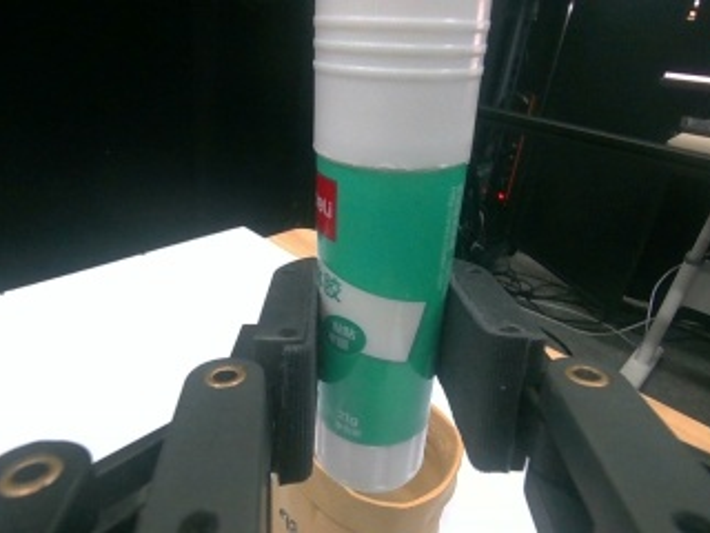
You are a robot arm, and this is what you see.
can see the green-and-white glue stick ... Yes.
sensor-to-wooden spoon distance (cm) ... Wooden spoon not found.
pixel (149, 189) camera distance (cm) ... 114.3
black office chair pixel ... No black office chair in this image.
